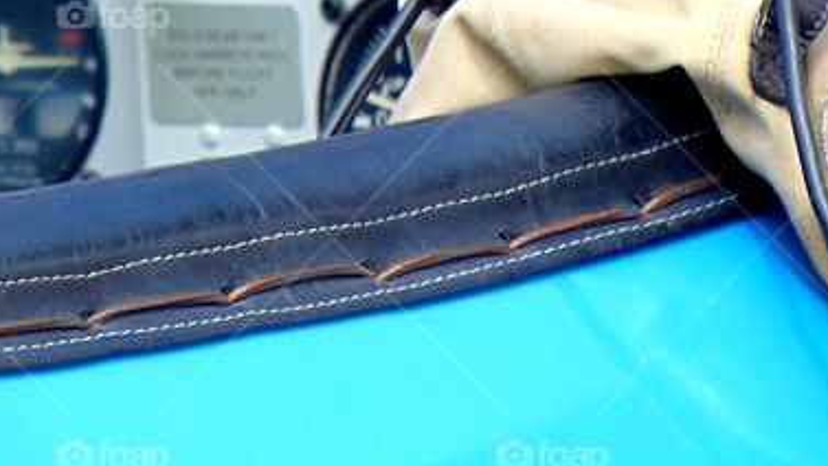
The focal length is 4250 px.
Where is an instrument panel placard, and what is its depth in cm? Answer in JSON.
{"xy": [227, 64], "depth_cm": 120.9}
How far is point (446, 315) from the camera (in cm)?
75.3
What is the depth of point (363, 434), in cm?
73.5
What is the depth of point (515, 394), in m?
0.749
